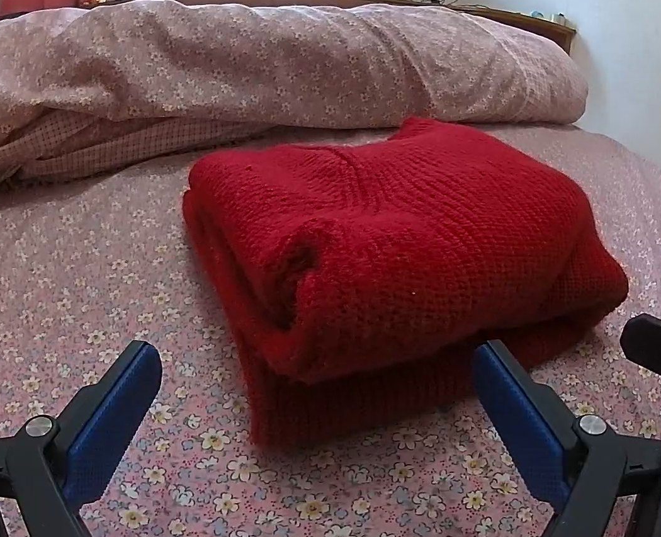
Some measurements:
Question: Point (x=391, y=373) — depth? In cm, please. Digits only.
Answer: 15.0

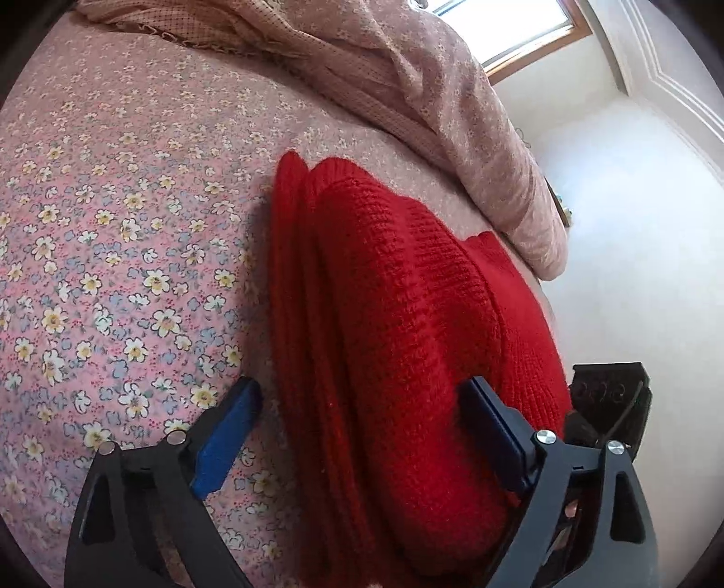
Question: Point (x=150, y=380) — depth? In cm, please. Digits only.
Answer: 7.6

